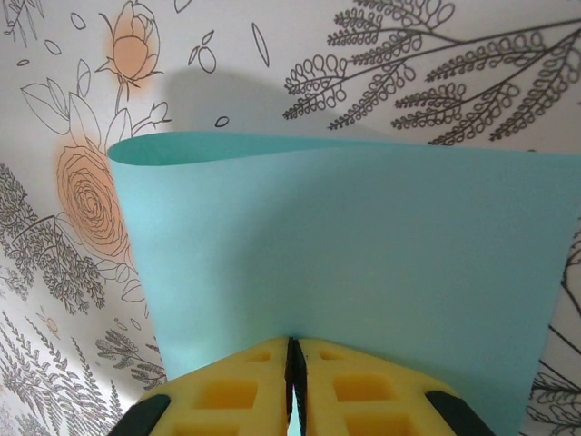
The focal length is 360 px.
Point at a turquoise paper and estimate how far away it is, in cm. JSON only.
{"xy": [418, 256], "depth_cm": 6.7}
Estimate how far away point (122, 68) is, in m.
0.092
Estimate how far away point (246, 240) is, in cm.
8.3
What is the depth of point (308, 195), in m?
0.073
